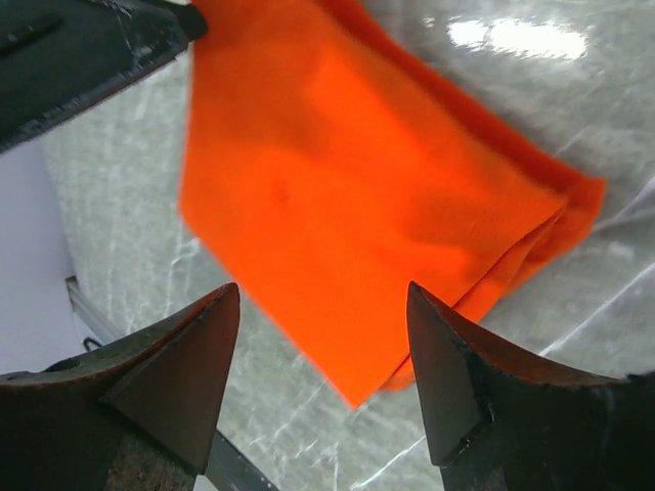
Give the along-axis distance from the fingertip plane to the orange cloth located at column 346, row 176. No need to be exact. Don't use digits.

Seventy-six millimetres.

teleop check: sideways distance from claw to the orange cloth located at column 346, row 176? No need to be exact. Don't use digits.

Right ten millimetres.

